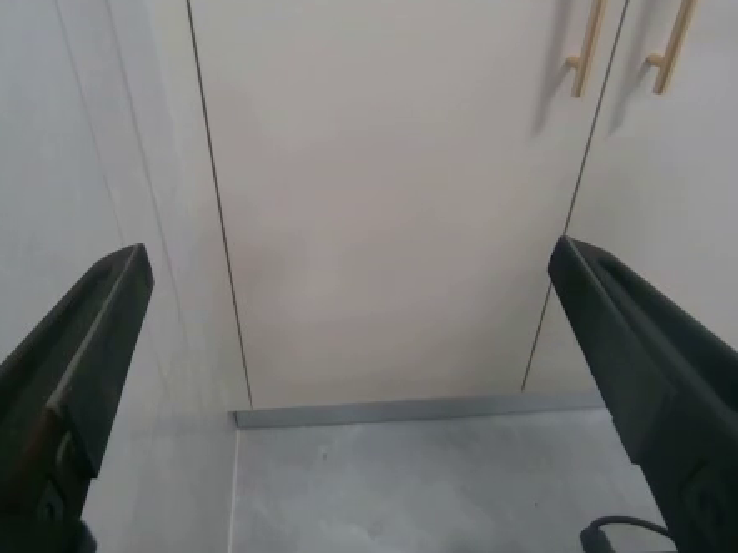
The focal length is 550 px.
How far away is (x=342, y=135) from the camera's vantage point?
538 mm

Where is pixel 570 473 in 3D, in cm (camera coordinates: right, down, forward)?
(29.8, 29.5, 83.6)

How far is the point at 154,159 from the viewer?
0.417 metres

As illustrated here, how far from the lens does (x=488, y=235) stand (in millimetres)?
637

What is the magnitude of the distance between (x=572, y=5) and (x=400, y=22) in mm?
152

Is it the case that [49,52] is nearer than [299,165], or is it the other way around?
[49,52]

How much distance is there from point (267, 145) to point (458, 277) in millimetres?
280

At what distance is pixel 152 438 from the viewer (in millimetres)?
399

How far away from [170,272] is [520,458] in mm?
624

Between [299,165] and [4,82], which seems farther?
[299,165]

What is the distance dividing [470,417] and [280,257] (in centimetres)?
45.7

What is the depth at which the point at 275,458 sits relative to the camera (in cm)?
79.6

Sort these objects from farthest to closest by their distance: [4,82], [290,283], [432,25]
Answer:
[290,283], [432,25], [4,82]

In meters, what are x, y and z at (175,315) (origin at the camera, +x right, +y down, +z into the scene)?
(-0.173, 0.035, 0.469)

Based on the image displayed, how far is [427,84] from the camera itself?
51.7cm

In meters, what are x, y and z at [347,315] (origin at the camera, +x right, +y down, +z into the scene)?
(-0.029, 0.049, 0.685)

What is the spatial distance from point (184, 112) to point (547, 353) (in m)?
0.570

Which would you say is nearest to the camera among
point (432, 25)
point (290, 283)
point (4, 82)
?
point (4, 82)

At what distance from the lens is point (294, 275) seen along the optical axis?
2.093ft

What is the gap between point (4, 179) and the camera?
0.206 meters

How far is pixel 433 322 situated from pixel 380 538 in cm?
30.2

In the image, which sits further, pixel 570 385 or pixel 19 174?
pixel 570 385

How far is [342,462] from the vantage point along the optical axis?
80.8 cm
